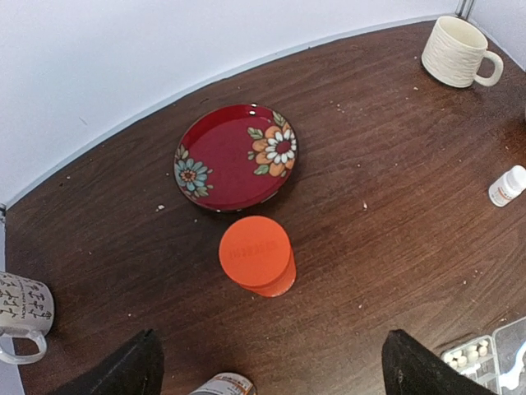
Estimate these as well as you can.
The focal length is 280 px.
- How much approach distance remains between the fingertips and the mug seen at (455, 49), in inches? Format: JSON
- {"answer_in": 12.2}
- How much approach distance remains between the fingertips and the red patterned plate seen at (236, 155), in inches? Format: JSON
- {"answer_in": 10.9}
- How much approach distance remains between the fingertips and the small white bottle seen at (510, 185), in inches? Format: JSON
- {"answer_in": 6.8}
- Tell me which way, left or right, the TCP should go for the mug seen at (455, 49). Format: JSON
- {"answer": "right"}
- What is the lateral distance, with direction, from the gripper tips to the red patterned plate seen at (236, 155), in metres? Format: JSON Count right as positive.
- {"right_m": -0.047}
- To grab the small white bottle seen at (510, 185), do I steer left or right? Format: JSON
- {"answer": "right"}
